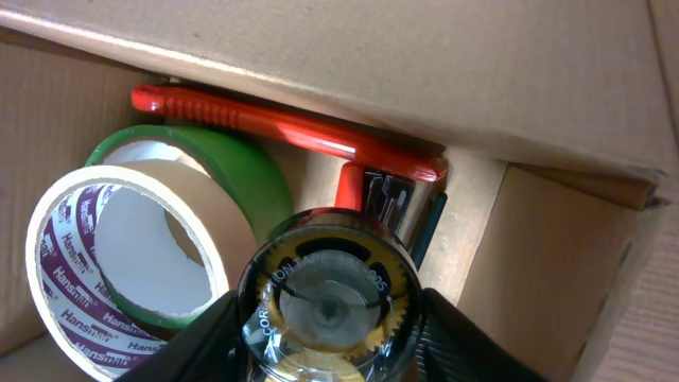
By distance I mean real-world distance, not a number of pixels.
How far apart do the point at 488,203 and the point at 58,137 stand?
19.0 cm

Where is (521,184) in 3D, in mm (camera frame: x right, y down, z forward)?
(70, -2, 130)

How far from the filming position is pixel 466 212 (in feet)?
0.53

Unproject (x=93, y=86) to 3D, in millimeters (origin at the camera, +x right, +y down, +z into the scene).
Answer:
(-107, -46, 151)

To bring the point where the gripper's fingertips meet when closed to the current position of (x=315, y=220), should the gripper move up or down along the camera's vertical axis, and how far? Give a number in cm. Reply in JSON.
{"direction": "up", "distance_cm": 2.7}

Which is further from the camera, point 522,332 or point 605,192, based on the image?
point 522,332

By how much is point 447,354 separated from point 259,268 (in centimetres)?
4.6

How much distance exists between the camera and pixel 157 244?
190 millimetres

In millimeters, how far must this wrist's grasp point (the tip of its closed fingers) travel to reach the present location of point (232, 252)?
46

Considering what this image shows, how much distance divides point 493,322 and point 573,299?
4.4 centimetres

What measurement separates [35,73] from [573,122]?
17.6 cm

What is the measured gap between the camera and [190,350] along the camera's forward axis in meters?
0.06

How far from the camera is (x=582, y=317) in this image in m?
0.07

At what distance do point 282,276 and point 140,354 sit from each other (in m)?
0.10

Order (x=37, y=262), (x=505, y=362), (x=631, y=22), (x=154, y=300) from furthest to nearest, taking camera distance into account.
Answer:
(x=154, y=300)
(x=37, y=262)
(x=631, y=22)
(x=505, y=362)

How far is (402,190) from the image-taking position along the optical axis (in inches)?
5.90

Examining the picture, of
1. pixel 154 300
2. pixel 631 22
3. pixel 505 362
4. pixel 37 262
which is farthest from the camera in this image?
pixel 154 300

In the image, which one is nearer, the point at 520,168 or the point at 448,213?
the point at 520,168

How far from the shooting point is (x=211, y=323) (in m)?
0.07

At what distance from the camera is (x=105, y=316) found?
5.83 inches

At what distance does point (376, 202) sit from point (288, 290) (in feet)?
0.26

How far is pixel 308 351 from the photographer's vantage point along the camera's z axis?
0.267ft

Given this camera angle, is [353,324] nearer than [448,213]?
Yes

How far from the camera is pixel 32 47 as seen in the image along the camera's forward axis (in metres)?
0.13

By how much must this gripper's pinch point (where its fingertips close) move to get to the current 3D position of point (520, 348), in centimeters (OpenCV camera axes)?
(5.2, 1.0, 0.0)

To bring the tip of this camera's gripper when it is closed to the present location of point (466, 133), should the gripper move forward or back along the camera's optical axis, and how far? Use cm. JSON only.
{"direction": "back", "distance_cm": 2.1}

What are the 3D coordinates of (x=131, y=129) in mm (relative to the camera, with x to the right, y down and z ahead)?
(-84, -24, 140)
